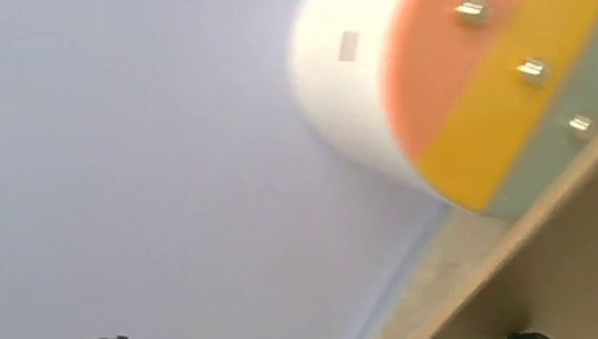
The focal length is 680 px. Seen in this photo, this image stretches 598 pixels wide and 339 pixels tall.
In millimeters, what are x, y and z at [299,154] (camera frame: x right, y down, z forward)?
(2, -13, 640)

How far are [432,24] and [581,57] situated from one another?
0.149m

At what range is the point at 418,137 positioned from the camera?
0.492 m

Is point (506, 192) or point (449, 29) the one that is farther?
point (506, 192)

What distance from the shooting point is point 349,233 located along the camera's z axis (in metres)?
0.684

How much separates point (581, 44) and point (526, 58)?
59mm

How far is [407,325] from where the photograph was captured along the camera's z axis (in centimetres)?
66.1

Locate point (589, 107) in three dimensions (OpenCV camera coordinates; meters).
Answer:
(0.246, -0.052, 0.558)

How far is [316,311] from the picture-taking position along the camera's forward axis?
687mm

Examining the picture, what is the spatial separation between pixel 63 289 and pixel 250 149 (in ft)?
0.650

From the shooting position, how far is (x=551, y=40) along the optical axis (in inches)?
20.49

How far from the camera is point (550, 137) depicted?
1.780 ft

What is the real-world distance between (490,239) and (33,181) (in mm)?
407

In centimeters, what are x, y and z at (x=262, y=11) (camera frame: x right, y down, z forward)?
(-2.9, -13.3, 59.8)

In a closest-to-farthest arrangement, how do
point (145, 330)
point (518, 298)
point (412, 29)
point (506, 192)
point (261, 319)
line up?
point (518, 298)
point (412, 29)
point (506, 192)
point (145, 330)
point (261, 319)

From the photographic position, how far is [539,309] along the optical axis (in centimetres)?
13.7

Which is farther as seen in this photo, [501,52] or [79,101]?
[79,101]

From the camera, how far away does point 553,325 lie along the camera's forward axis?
0.484 feet

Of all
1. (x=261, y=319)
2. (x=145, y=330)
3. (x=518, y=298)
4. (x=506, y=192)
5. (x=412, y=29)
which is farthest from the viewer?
(x=261, y=319)

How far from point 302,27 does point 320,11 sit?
27 mm

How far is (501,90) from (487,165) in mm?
58

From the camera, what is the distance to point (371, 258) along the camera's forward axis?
27.65 inches

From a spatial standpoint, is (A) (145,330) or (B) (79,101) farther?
(A) (145,330)
